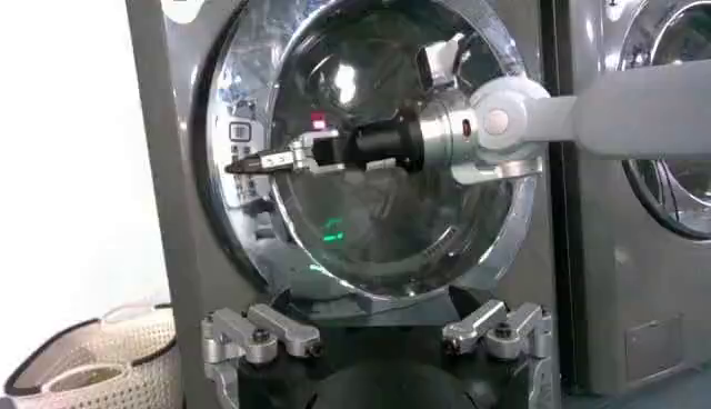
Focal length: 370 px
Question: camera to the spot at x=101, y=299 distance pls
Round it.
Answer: 1.08 m

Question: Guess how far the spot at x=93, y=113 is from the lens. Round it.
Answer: 1.02 m

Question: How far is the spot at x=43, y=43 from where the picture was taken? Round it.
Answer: 0.96 m

